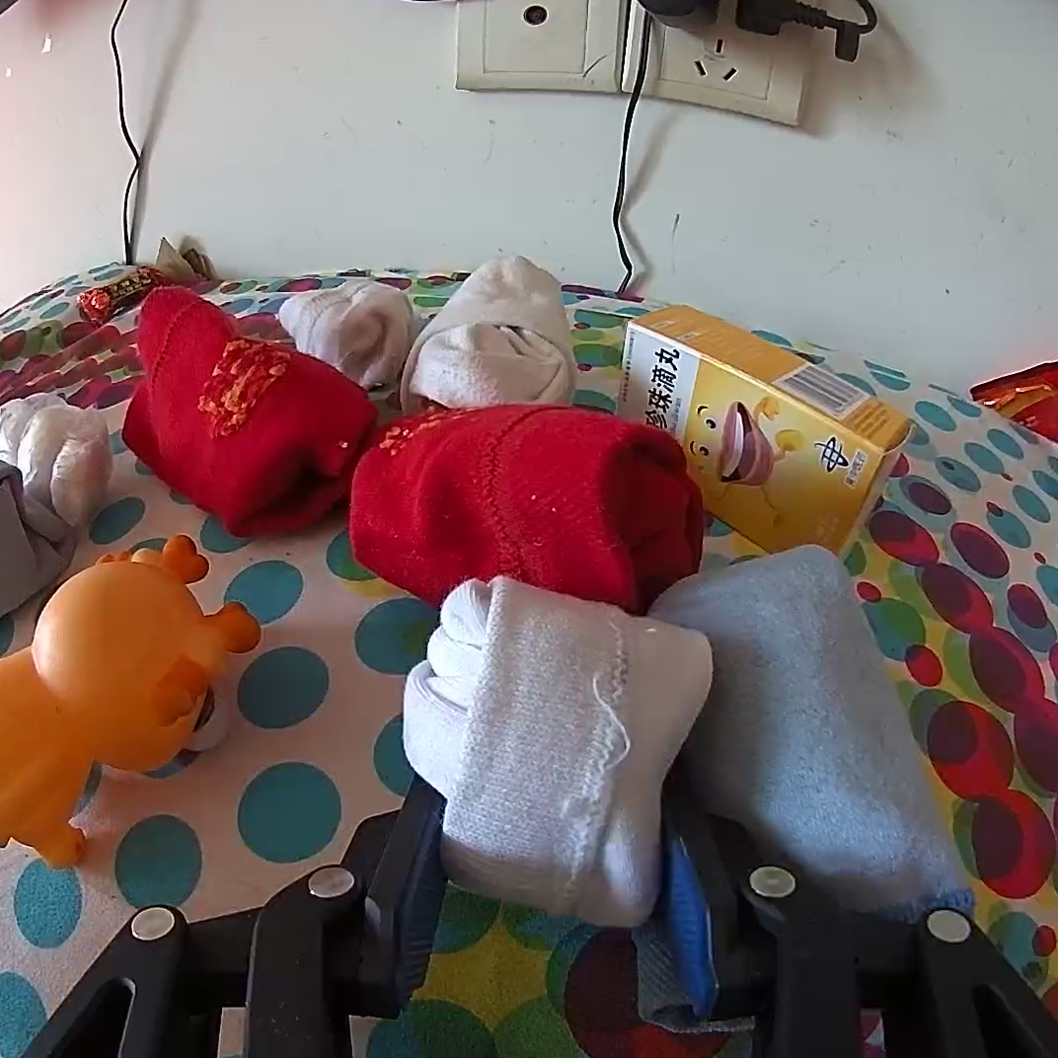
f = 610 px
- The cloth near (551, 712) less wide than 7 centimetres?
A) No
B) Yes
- B)
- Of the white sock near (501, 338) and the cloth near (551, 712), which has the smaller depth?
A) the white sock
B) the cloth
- B)
